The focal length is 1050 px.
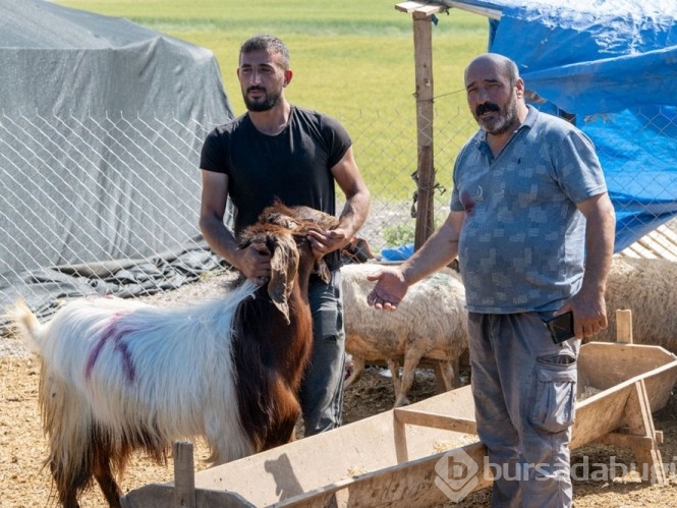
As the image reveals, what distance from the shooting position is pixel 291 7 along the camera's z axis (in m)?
56.0

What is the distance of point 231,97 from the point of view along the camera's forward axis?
3158 cm

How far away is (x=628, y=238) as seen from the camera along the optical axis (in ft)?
24.6

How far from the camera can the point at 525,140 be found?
4.08m

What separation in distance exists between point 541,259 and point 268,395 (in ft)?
4.36

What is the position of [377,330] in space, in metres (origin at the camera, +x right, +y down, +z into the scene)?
(0.26, 0.52, 7.11)

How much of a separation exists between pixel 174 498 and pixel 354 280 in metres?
3.50

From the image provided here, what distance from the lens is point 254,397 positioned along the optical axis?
4.54m

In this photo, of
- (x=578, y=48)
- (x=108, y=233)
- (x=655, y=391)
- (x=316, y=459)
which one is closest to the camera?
(x=316, y=459)

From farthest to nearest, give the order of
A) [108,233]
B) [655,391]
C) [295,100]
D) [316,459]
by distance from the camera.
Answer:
[295,100] > [108,233] > [655,391] > [316,459]

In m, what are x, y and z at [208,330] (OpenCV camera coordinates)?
(-0.58, 0.34, 4.67)

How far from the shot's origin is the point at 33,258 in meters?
10.9

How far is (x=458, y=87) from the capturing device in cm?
3028

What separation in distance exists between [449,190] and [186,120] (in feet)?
21.1

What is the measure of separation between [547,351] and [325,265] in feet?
3.92

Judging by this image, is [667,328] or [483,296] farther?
[667,328]

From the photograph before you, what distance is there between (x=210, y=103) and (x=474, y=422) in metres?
8.40

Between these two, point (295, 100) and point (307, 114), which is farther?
point (295, 100)

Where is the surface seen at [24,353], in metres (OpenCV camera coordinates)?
(-2.70, 0.86, 9.00)

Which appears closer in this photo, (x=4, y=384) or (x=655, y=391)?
(x=655, y=391)

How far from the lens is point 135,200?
12.0 m

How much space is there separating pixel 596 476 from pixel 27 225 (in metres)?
7.05

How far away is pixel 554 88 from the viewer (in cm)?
694
